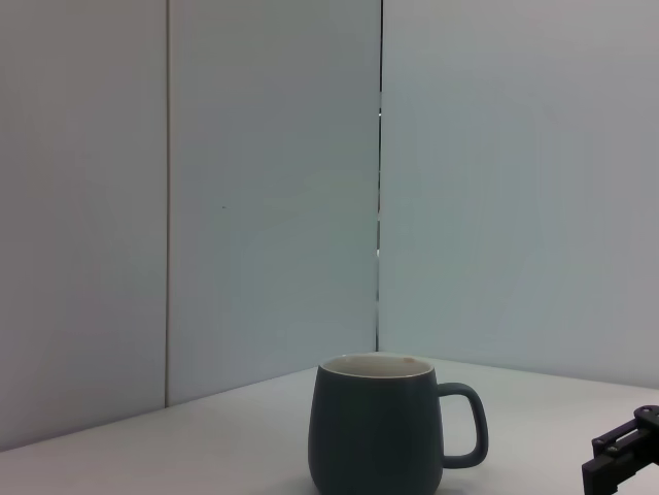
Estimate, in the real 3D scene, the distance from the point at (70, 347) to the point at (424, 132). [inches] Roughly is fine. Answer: 23 inches.
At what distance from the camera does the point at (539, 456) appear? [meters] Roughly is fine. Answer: 0.51 meters.
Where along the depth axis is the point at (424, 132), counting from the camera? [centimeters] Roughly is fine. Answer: 93 centimeters.
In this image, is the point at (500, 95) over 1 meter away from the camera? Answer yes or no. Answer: No.
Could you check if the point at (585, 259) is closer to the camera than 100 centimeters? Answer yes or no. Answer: Yes.
